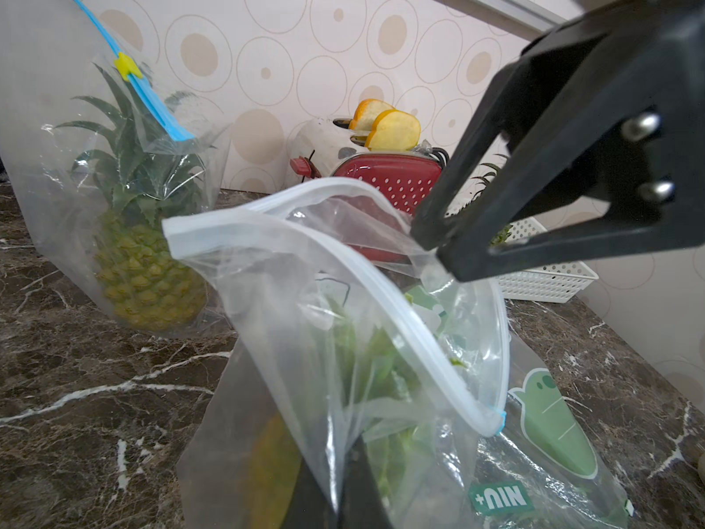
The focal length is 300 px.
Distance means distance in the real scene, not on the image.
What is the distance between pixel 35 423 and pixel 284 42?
0.593 m

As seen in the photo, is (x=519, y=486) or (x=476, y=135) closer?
(x=476, y=135)

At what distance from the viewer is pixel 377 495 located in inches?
2.51

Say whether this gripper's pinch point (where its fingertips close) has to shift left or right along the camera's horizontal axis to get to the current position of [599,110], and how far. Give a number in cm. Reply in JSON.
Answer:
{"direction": "right", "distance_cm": 7.4}

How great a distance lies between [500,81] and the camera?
0.434ft

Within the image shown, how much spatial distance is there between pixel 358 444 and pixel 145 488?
279 mm

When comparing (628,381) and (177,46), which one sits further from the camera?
(628,381)

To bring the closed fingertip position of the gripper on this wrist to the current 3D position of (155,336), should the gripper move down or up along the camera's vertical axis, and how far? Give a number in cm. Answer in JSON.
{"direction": "down", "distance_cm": 2.9}

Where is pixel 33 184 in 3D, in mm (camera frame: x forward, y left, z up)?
(229, 268, 63)

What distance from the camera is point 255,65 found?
52.4cm

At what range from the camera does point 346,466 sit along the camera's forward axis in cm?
6.9

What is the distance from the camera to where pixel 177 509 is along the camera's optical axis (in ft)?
0.777

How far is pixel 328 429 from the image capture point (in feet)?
0.239

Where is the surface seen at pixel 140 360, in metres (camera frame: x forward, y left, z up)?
(0.308, 0.232, -0.098)

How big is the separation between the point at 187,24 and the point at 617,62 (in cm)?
58.8

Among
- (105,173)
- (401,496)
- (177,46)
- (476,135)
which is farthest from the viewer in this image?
(177,46)

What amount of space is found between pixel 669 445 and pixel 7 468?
2.648 feet

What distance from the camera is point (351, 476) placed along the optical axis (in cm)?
6.7

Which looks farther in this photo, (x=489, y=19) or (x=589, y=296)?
(x=589, y=296)

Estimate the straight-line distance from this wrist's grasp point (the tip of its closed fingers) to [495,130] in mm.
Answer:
130

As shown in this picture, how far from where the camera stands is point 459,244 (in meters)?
0.108

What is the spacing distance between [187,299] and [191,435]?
127mm

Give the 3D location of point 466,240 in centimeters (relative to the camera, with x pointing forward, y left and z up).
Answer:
(10.7, -4.0, 0.8)

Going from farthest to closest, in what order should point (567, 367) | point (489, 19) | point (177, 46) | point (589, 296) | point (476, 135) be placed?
point (589, 296)
point (489, 19)
point (567, 367)
point (177, 46)
point (476, 135)

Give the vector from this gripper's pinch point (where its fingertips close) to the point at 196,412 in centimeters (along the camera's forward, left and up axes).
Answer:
(19.6, 15.3, -9.1)

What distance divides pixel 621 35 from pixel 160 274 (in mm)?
331

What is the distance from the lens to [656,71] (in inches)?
3.19
